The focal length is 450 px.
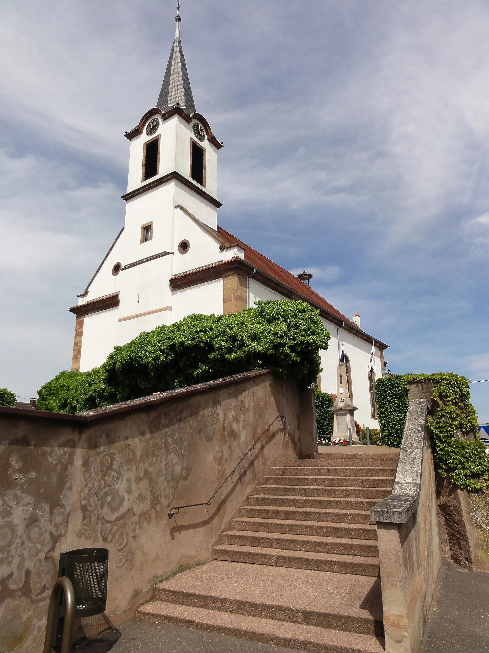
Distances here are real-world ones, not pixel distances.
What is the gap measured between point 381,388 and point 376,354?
15.4 metres

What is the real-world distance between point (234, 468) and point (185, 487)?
1.34 m

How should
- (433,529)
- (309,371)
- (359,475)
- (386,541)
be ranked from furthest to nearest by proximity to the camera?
(309,371)
(359,475)
(433,529)
(386,541)

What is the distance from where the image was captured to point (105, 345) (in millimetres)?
20859

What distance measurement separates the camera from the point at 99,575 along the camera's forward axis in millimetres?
3750

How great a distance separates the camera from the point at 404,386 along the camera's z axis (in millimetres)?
7852

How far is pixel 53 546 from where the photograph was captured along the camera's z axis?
3.97 meters

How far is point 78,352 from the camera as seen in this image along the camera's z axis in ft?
71.2

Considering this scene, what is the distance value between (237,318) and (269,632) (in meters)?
7.81

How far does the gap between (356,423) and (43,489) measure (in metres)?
20.5

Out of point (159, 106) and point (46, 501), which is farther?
point (159, 106)

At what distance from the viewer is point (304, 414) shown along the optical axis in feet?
32.6

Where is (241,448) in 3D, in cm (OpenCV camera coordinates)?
(-5, 196, 724)

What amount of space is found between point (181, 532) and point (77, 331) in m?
18.3

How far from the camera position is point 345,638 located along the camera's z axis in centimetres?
388

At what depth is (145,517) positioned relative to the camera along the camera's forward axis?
5.04 meters

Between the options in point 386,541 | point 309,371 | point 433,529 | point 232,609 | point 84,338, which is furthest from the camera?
point 84,338

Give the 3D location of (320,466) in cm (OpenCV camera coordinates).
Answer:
(134, 246, 794)

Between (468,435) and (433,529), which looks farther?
(468,435)

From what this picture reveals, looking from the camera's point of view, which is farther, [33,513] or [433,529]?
[433,529]

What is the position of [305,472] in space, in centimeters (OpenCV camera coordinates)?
(104, 248, 770)

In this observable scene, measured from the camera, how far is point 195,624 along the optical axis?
4371 mm

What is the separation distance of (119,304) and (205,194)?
6.44 m
